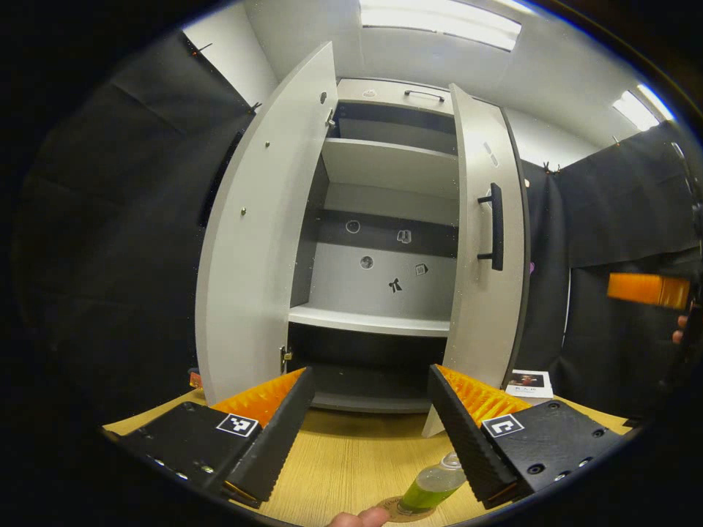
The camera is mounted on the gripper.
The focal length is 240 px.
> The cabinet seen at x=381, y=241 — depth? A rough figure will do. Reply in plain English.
The camera is separated from the cabinet seen at x=381, y=241 by 70cm.
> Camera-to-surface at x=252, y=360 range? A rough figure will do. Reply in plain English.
The image puts the surface at x=252, y=360 at a depth of 25cm.
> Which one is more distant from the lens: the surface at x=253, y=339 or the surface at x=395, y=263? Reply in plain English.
Out of the surface at x=253, y=339 and the surface at x=395, y=263, the one further from the camera is the surface at x=395, y=263.
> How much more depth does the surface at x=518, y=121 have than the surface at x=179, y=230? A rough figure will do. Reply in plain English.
Subtracting the depth of the surface at x=179, y=230 from that of the surface at x=518, y=121 gives 41cm.
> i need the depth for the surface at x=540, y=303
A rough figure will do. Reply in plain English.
The image puts the surface at x=540, y=303 at a depth of 90cm.
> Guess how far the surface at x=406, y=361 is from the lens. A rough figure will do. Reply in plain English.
Seen from the camera, the surface at x=406, y=361 lies at a depth of 64cm.
